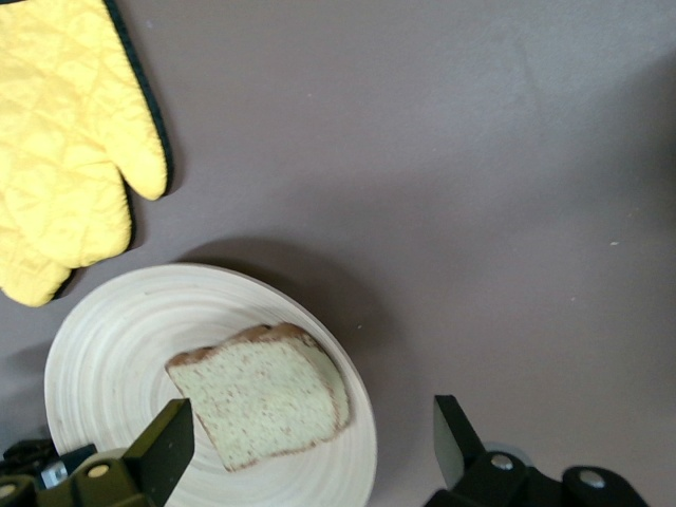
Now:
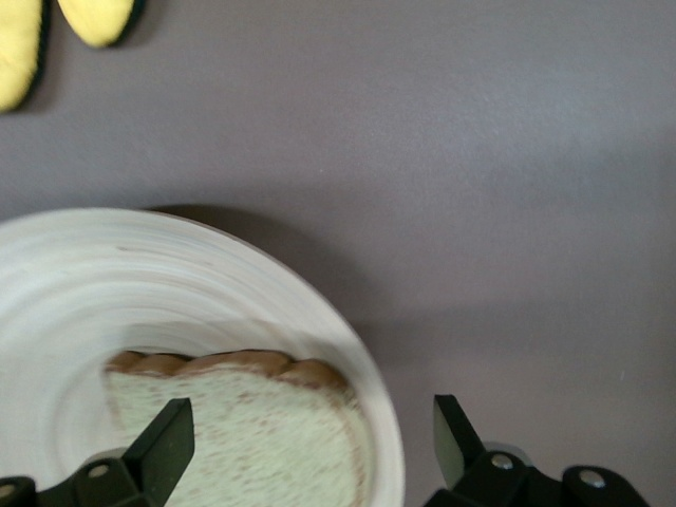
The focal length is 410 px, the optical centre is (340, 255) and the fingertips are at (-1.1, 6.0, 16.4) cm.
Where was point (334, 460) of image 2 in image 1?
[310, 384]
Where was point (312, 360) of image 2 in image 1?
[279, 324]
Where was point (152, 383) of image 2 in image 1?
[194, 367]
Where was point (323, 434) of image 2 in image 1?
[297, 369]
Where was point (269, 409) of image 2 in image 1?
[261, 362]
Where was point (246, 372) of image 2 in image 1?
[240, 343]
